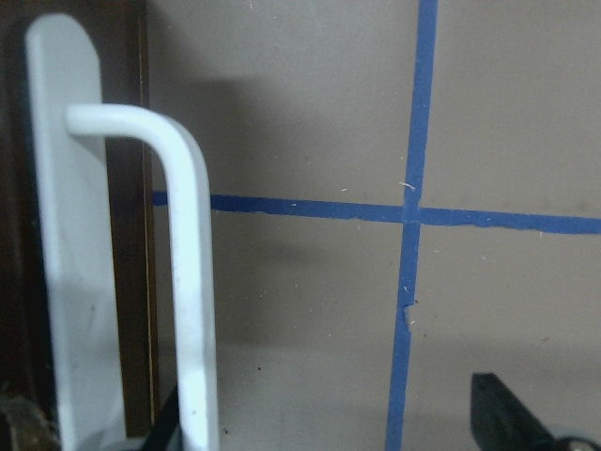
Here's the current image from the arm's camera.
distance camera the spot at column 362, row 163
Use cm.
about 25.4cm
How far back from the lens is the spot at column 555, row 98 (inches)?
about 9.3in
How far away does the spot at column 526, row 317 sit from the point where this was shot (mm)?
about 256mm
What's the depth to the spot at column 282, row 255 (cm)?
about 26.8cm
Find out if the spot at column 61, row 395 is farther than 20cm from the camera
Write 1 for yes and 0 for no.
0
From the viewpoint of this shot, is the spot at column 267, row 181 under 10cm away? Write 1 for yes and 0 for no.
0
